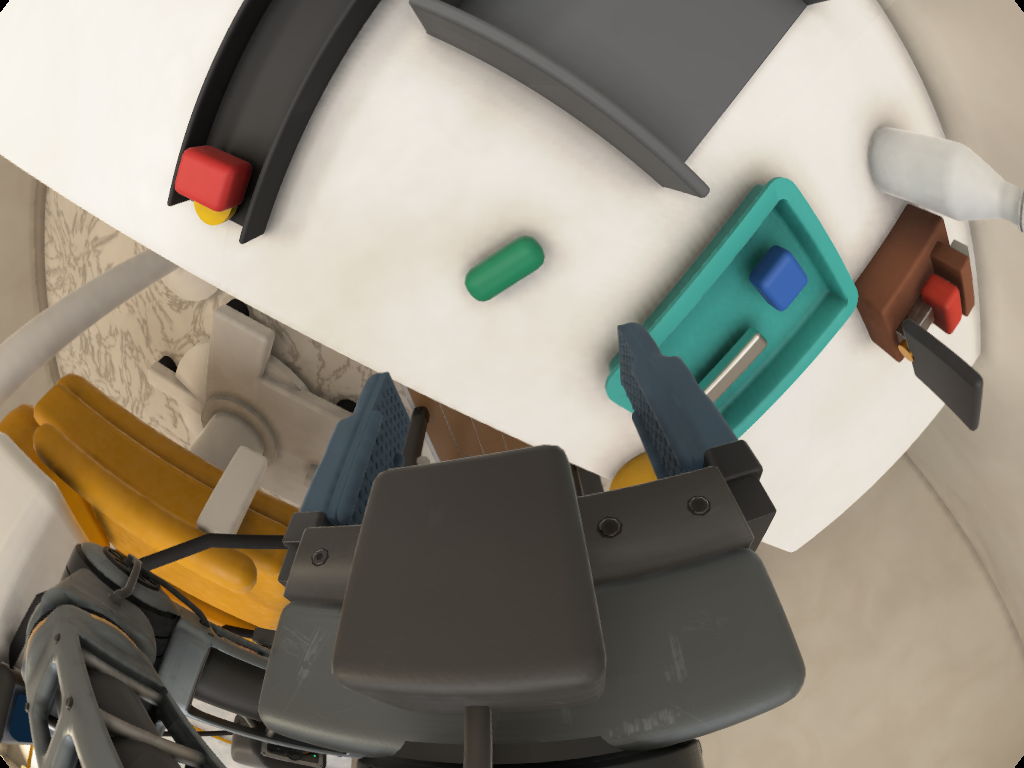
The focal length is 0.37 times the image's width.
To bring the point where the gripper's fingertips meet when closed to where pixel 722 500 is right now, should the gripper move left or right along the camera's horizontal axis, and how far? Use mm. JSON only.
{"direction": "right", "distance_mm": 42}

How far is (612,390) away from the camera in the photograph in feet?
0.83

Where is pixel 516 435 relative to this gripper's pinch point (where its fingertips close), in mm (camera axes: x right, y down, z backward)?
(6, 46, -156)

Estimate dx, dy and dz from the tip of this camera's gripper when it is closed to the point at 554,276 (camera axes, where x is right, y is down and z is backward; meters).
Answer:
(0.029, -0.065, -0.079)

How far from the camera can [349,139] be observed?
7.05 inches

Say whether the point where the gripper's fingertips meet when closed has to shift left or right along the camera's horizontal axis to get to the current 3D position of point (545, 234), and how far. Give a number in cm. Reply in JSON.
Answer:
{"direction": "right", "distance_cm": 2.3}

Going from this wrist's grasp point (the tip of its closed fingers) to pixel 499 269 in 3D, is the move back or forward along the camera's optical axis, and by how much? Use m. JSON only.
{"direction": "forward", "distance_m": 0.053}

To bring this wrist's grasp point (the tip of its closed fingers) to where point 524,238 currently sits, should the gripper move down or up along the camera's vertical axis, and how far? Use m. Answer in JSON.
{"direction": "up", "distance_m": 0.080}

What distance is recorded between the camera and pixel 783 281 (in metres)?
0.20

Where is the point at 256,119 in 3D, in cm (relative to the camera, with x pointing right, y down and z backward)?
(-15.7, -16.2, -15.7)

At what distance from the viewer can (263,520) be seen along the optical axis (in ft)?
2.37

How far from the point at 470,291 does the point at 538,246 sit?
0.05 metres

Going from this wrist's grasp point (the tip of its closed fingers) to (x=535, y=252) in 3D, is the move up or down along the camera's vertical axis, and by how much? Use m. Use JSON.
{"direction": "up", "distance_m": 0.071}

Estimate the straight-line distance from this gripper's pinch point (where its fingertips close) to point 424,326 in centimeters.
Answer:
11.6

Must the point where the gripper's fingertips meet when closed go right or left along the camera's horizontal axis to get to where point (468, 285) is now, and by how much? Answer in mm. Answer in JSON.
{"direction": "left", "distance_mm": 23}

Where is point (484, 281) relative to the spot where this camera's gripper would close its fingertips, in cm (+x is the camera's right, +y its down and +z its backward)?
(-1.4, -5.6, -5.7)

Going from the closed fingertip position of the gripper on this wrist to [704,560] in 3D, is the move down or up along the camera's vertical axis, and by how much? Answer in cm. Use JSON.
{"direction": "down", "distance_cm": 3.4}

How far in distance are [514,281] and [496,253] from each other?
0.02 metres

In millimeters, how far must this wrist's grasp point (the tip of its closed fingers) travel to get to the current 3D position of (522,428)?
155

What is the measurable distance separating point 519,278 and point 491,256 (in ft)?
0.07
